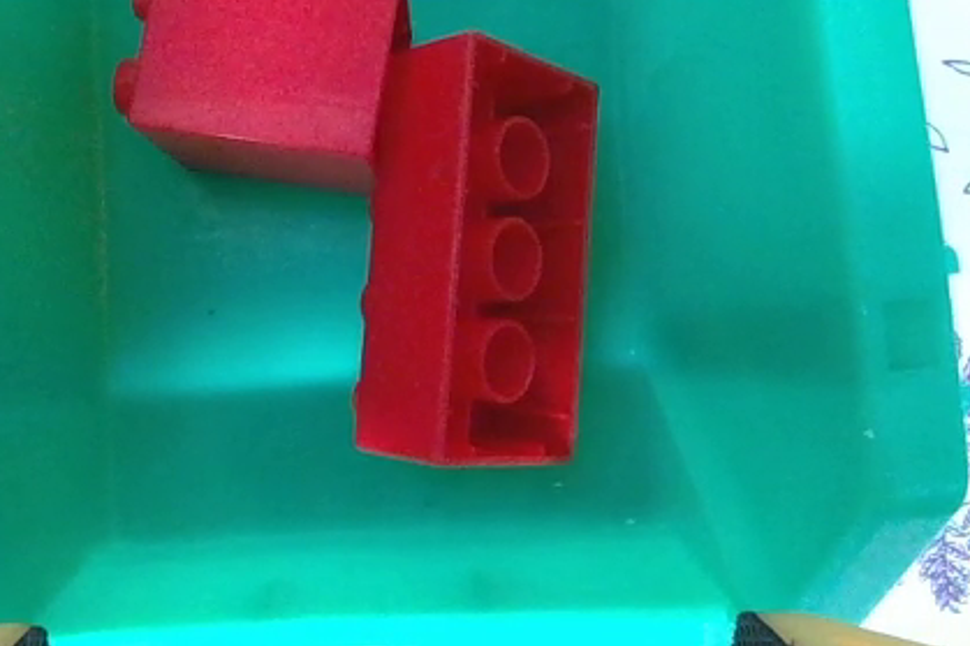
estimated width of the red lego at <480, 207>	0.04 metres
longest extent of the red lego at <480, 207>	0.06 metres
lens-to-red lego at <480, 207> distance	0.14 metres
